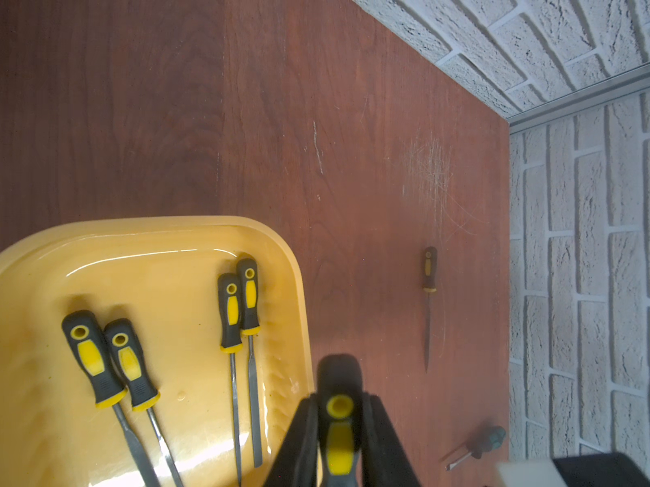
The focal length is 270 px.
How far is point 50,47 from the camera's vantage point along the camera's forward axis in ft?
0.639

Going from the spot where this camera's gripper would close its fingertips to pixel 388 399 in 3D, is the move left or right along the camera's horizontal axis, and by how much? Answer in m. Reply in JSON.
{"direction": "right", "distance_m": 0.076}

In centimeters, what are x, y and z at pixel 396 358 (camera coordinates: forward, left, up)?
(35.8, -9.7, -14.5)

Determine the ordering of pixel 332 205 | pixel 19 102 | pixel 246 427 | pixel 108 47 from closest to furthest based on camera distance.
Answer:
pixel 19 102
pixel 108 47
pixel 246 427
pixel 332 205

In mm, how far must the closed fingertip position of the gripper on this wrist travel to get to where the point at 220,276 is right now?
168

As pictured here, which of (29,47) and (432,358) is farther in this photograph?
(432,358)

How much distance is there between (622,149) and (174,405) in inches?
29.97

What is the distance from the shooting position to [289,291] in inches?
8.72

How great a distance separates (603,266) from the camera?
47.6cm

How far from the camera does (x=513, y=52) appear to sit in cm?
43.4

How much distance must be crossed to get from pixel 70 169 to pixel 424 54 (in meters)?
0.489

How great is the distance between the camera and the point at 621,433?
1.458 ft

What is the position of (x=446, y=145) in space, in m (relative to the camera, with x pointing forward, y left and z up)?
(0.445, -0.204, 0.152)

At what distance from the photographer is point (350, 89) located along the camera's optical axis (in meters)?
0.334

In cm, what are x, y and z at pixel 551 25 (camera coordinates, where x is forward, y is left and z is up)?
(38.4, -33.3, 30.0)

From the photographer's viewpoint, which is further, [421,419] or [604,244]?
[604,244]

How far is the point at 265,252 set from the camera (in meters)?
0.227

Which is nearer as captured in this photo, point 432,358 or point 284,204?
point 284,204

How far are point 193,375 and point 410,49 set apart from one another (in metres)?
0.472

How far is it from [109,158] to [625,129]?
76.2 centimetres

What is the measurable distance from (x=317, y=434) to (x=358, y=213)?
26.9 centimetres

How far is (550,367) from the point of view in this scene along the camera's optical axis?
53.6 centimetres

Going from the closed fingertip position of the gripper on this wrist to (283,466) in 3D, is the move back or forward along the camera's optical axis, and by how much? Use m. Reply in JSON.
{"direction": "back", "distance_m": 0.032}

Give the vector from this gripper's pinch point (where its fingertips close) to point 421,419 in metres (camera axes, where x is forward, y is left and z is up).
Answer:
(0.287, -0.134, -0.187)

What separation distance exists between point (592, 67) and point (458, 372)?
21.51 inches

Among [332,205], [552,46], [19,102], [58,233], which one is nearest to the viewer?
[58,233]

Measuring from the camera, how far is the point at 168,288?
21.9 cm
